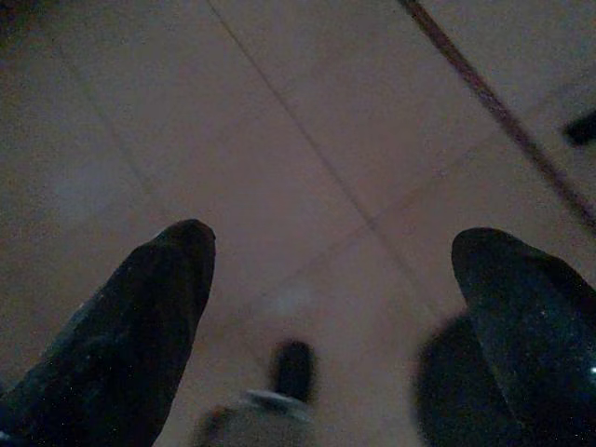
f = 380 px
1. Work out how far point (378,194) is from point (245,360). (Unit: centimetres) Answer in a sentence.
A straight line from point (378,194) to point (245,360) would be 35.8 cm long.
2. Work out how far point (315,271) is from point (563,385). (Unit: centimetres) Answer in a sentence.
A straight line from point (315,271) to point (563,385) would be 58.1 cm long.
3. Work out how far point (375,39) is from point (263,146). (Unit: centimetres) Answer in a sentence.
A straight line from point (375,39) to point (263,146) would be 28.3 cm long.
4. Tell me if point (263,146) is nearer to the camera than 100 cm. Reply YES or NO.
YES
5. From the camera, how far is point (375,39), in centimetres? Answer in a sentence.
The camera is separated from point (375,39) by 68.3 cm.
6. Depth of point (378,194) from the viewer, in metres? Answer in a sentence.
The z-distance from the camera to point (378,194) is 0.650 m.
